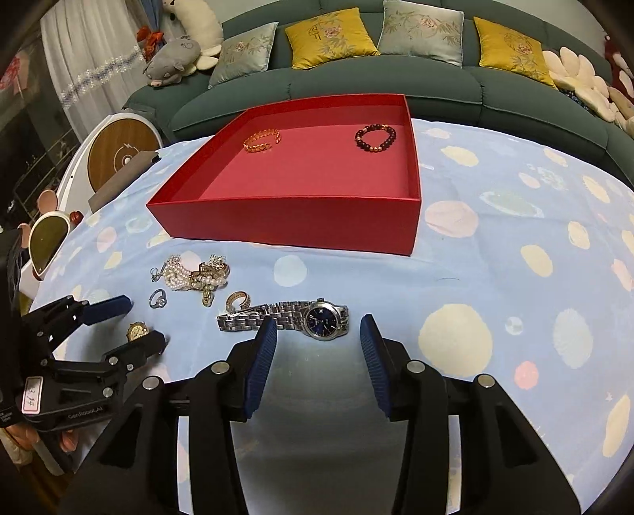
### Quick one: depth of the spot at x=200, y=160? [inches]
Approx. 10.0 inches.

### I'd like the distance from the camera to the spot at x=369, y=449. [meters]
Approx. 0.093 meters.

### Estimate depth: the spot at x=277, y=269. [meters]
Approx. 0.177 meters.

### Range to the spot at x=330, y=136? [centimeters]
Approx. 30.1 centimeters.

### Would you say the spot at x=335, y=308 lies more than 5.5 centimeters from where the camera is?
Yes.

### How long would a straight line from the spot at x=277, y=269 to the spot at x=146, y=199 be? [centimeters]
Approx. 29.7 centimeters.

